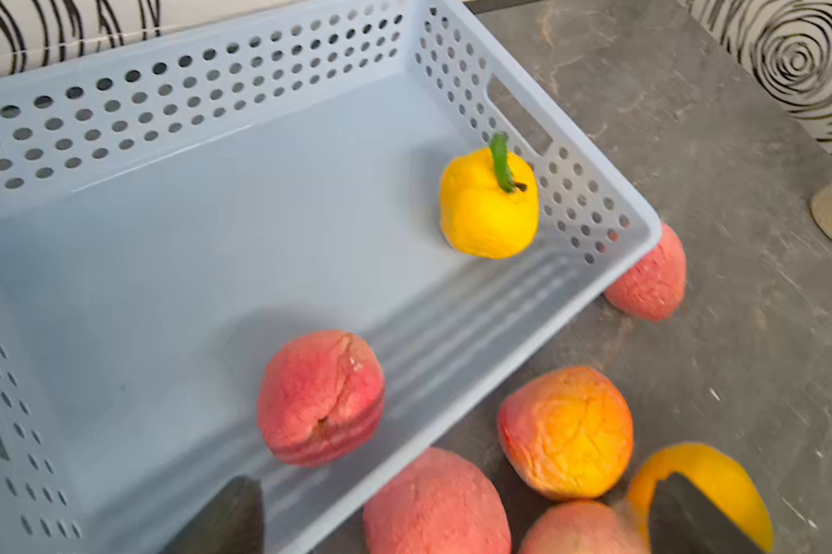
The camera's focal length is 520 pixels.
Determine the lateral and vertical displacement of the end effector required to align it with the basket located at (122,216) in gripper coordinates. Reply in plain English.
You'd move 20.2cm left and 6.1cm down.
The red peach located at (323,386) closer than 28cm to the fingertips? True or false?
true
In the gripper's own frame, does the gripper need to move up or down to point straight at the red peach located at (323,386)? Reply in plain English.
Move the gripper down.
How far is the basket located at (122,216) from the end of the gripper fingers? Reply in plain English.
Approximately 30.3cm.
